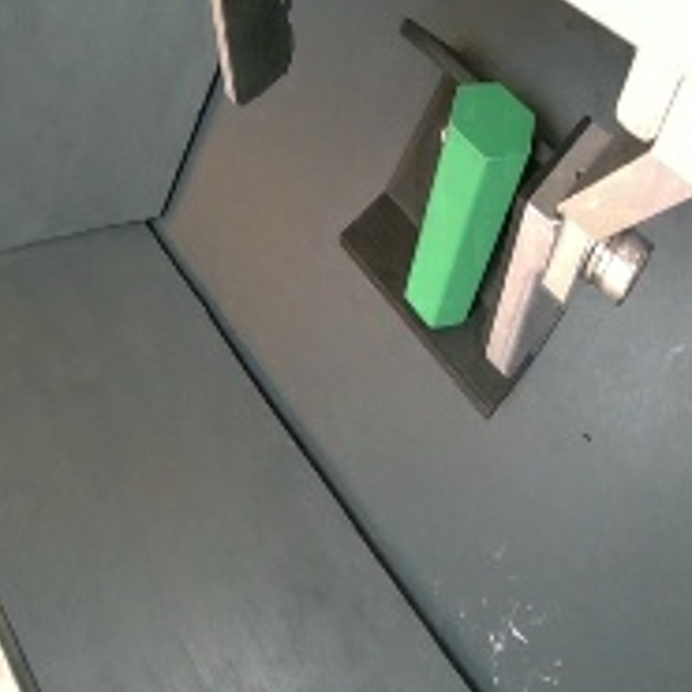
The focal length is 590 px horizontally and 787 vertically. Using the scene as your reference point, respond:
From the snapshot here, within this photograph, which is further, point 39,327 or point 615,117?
point 39,327

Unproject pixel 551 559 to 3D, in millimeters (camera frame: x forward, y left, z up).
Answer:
(347, -121, -93)

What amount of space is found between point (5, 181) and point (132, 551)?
0.796 ft

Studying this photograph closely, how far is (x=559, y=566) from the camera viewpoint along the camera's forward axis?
34.5 centimetres

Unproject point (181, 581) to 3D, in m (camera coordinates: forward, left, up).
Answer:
(0.391, 0.109, -0.116)

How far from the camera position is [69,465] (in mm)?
417

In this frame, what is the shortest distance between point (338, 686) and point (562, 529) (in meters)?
0.155

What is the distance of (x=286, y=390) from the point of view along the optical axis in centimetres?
43.4

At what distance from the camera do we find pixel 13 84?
0.419 meters

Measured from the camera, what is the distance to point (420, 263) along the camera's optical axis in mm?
310

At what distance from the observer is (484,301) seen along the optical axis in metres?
0.341

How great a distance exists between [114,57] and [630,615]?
43.3cm

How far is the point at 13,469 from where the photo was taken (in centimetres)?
41.5

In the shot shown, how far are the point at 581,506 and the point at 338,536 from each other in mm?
157

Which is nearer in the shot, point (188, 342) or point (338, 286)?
point (338, 286)

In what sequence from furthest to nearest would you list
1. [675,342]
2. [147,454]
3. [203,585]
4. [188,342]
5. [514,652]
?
[188,342]
[147,454]
[203,585]
[514,652]
[675,342]

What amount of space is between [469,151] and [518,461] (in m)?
0.160

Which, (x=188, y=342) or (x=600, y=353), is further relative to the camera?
(x=188, y=342)

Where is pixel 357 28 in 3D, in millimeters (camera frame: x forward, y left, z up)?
(371, -7, 156)

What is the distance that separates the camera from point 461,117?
0.254 meters

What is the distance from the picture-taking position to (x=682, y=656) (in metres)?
0.316

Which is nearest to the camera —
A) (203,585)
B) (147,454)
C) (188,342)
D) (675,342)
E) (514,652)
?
(675,342)

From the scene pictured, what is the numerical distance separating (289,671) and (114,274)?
0.266 metres
